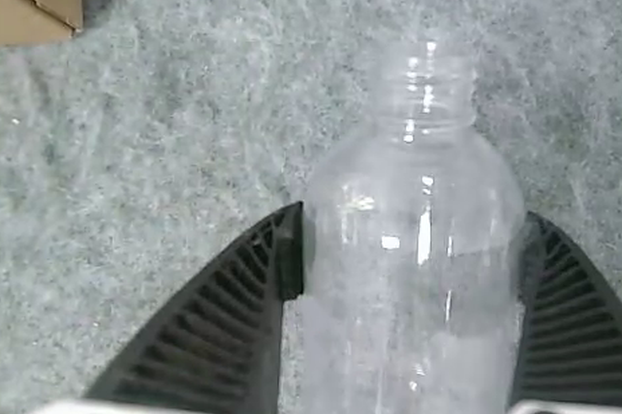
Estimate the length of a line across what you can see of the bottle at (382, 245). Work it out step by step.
Actual span ≈ 4.8 cm
Edge pixels: (305, 244), (516, 249)
Span in pixels = √((516 − 305)² + (249 − 244)²) = 211 px
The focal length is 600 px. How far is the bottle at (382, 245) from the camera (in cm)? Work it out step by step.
Depth = focal length × actual span / span in pixels = 600 × 4.8 / 211 = 13.6 cm
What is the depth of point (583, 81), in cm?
18.3
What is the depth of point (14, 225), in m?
0.179
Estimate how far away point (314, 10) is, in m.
0.188
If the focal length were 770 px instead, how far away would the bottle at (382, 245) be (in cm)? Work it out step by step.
Depth = focal length × actual span / span in pixels = 770 × 4.8 / 211 = 17.5 cm
